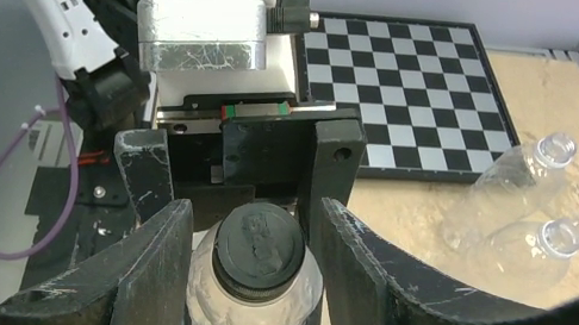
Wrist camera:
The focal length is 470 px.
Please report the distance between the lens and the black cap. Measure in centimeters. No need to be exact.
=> 15
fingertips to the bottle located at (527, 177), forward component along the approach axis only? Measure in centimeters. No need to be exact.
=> 19
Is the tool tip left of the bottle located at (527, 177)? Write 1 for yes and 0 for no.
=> 1
